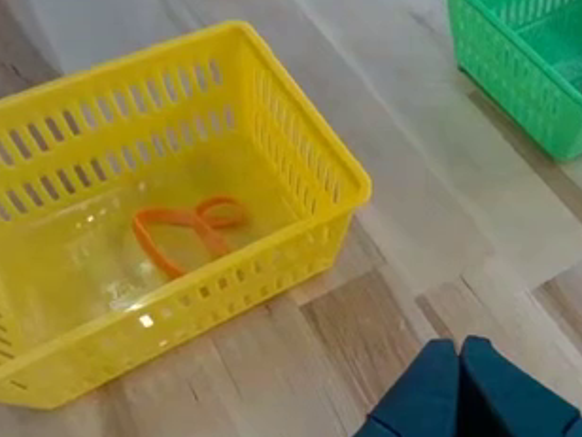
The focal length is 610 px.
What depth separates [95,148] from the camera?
286mm

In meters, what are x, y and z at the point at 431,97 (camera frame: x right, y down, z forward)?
(0.075, -0.064, 0.324)

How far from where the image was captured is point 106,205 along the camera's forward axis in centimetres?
29.6

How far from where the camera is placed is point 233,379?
246 mm

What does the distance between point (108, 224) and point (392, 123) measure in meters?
0.143

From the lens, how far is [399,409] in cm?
7.2

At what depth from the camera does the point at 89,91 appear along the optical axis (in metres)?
0.269

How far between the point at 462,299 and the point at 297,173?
9.0cm

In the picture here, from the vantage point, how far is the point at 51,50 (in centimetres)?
36.6

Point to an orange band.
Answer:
(182, 231)

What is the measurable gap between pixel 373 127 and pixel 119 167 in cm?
12.1

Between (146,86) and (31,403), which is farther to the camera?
(146,86)

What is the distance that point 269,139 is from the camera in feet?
0.954

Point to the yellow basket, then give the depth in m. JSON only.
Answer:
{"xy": [112, 203], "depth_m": 0.297}

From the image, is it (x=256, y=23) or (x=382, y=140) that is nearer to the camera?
(x=382, y=140)

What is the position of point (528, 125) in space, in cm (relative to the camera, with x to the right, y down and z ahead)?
(11.8, -4.7, 29.5)

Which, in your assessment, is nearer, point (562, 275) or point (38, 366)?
point (38, 366)

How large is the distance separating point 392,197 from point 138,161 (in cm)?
11.7

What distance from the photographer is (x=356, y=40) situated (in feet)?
1.162
